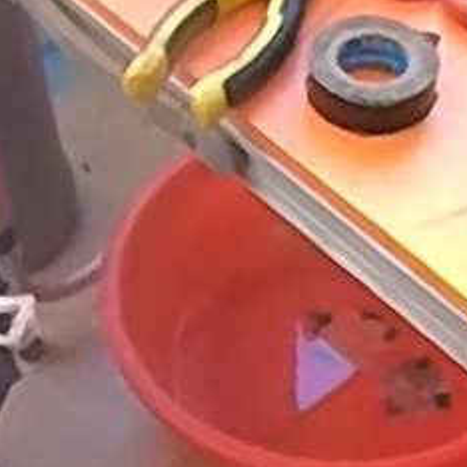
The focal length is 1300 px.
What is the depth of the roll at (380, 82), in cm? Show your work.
Edge pixels: (305, 75), (439, 75)
Physical size ~ 5.7 cm
Size in the image = 439 - 305 = 134 px
Depth = focal length * physical size / size in the image = 1300 * 5.7 / 134 = 55.3 cm
